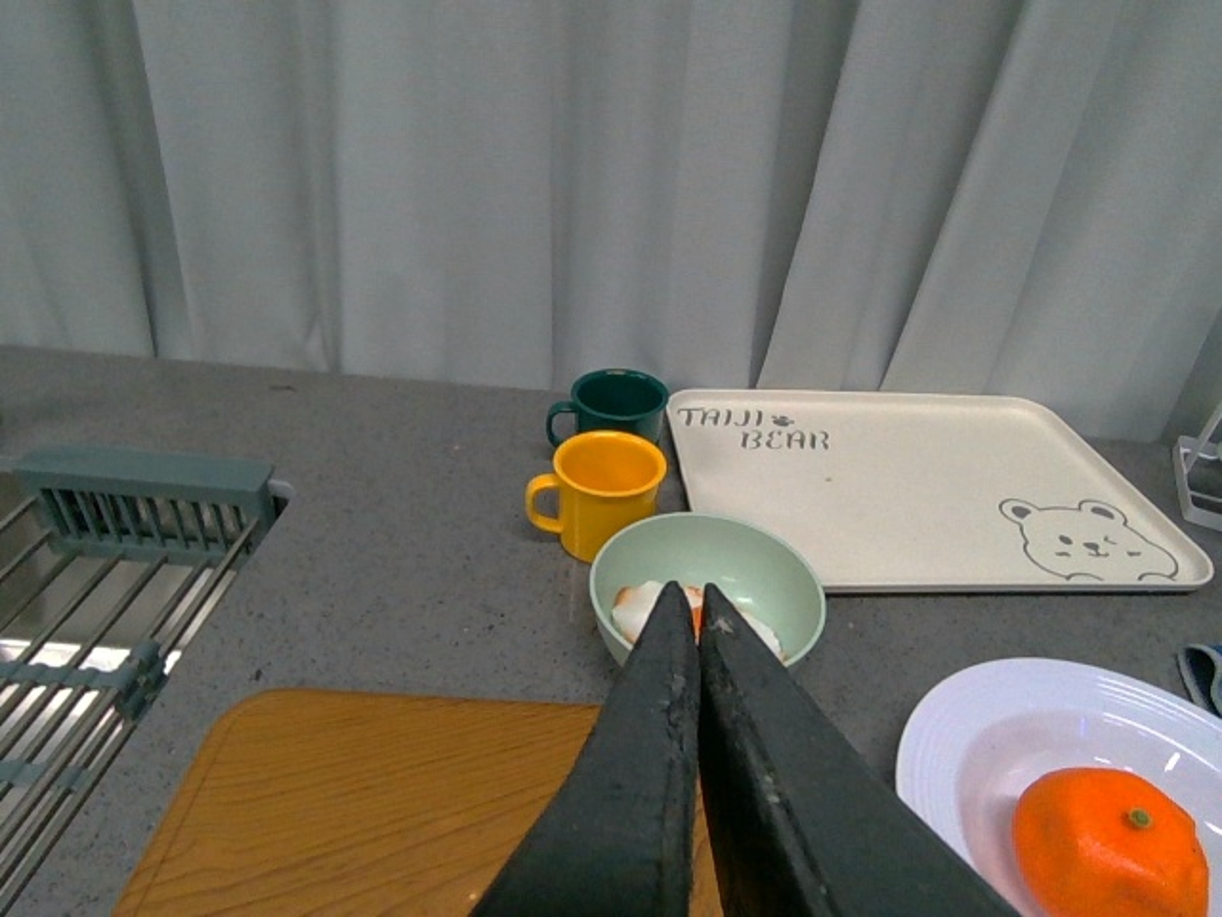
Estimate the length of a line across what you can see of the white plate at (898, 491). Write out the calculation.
Real size ≈ 39.2 cm
Opposite edges: (686, 488), (1146, 499)
Apparent size = √((1146 - 686)² + (499 - 488)²) = 460 px
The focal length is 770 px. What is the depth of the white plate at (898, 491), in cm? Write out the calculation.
Depth = focal length · real size / apparent size = 770 · 39.2 / 460 = 65.6 cm
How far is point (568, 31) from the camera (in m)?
0.59
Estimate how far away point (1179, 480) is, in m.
0.67
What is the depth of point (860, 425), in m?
0.72
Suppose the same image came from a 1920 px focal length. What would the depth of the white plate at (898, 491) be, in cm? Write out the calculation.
Depth = focal length · real size / apparent size = 1920 · 39.2 / 460 = 163.6 cm
